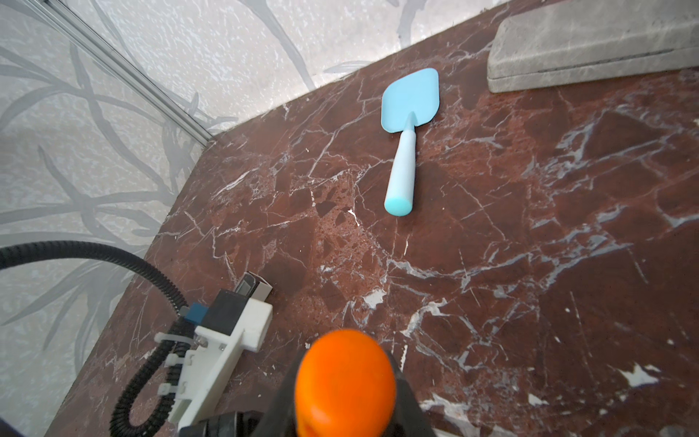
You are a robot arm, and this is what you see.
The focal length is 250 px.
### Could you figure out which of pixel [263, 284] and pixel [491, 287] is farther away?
Pixel [263, 284]

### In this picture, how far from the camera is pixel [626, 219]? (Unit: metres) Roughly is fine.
0.16 metres

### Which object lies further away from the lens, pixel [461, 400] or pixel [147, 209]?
Pixel [147, 209]

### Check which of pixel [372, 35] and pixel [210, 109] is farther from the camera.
Pixel [210, 109]

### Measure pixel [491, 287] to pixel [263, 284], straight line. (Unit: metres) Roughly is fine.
0.22 metres

